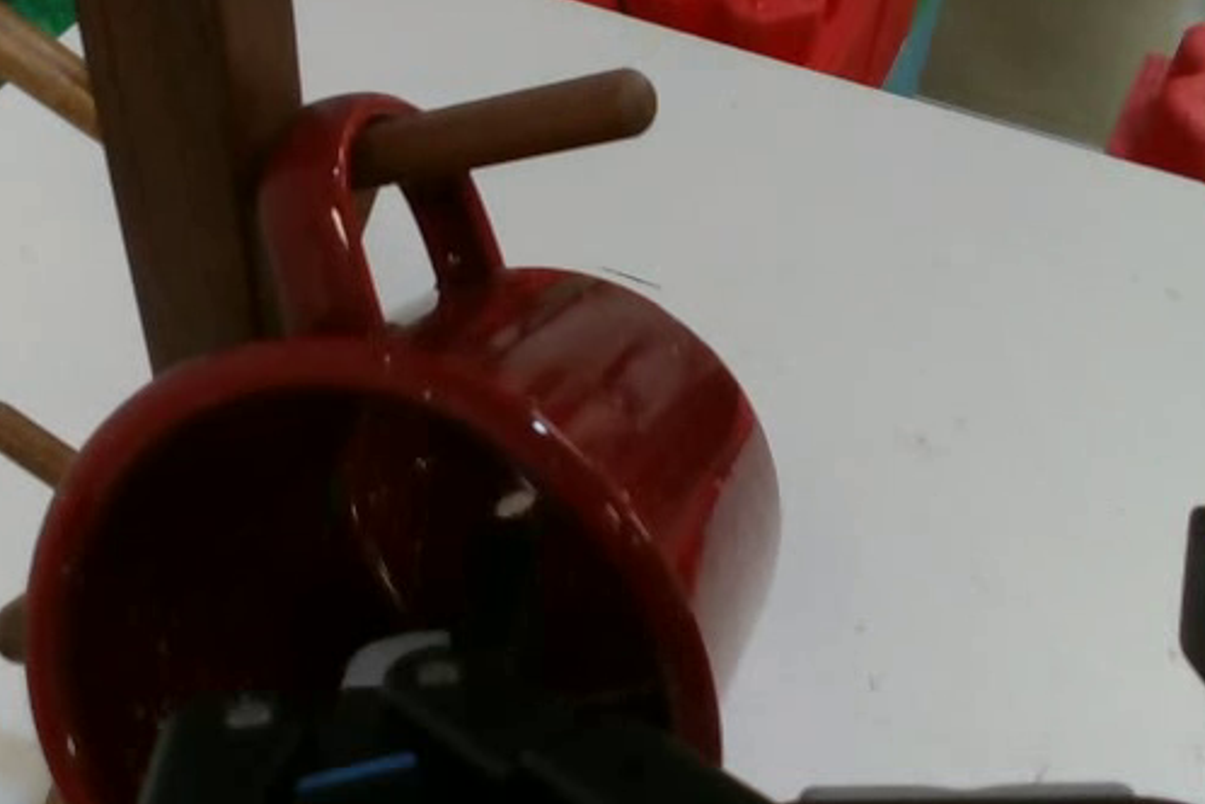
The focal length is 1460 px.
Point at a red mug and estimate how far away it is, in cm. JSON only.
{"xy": [279, 507], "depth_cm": 25.3}
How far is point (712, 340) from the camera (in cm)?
57.6
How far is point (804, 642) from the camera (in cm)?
48.4
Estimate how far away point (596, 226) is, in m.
0.618
